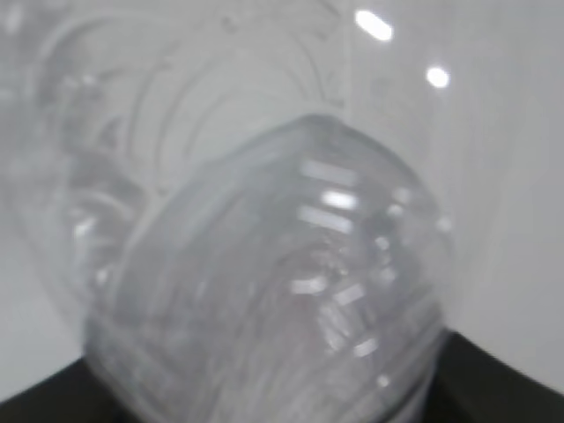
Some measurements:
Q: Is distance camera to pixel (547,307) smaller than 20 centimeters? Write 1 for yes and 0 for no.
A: 0
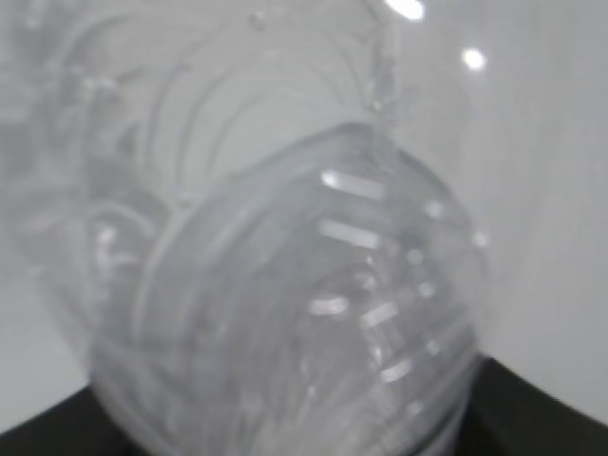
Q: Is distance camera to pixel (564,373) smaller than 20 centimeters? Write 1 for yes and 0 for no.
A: 0
